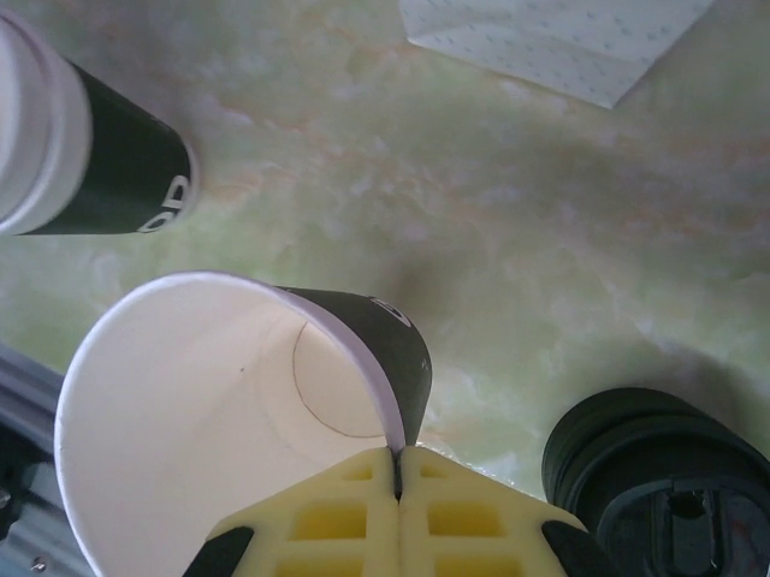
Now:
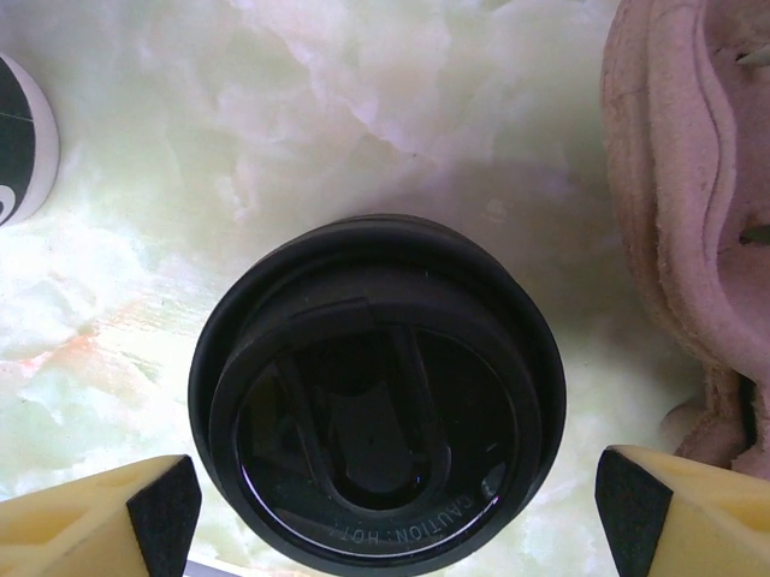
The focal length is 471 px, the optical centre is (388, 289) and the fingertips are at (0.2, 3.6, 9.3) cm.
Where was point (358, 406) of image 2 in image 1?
[689, 524]
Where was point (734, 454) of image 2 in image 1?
out of view
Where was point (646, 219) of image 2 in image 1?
out of view
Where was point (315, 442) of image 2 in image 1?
[660, 541]
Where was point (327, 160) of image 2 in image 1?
[615, 351]
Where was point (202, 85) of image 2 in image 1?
[542, 295]
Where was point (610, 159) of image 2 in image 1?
out of view
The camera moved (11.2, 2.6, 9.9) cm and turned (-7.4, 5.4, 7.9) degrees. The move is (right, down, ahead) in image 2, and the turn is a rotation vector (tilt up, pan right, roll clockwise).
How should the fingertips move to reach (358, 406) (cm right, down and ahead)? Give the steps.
In image 1: (689, 524)
Lens distortion: small
Corrected for the turn = (689, 524) rotated by (7.4, -5.4, -7.9) degrees = (640, 407)
Parallax in x = 640 − 358 = 282 px
Pixels from centre = 640 − 388 = 252 px
Depth = (focal length × move right − pixels from centre × move ahead) / parallax = (471 × 11.2 − 252 × 9.9) / 282 = (5275.2 − 2494.8) / 282 = 2780.4 / 282 = 9.9 cm
Right of the camera = (x − centre x) × depth / focal length = (358 − 388) × 9.9 / 471 = -0.6 cm
Down from the camera = (y − centre y) × depth / focal length = (406 − 289) × 9.9 / 471 = 2.5 cm
From the fingertips = (right, down, depth) − fingertips = (-0.6, 2.5, 9.9) − (0.2, 3.6, 9.3) = (-0.8, -1.1, 0.6) cm
Between the fingers? maybe
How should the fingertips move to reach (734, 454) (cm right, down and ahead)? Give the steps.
In image 1: out of view, so can't triangulate
Depth by eye ≈ 10.4 cm
Right of the camera ≈ 7.8 cm
Down from the camera ≈ 3.7 cm
From the fingertips = (right, down, depth) − fingertips = (7.8, 3.7, 10.4) − (0.2, 3.6, 9.3) = (7.6, 0.1, 1.1) cm
Between the fingers? no
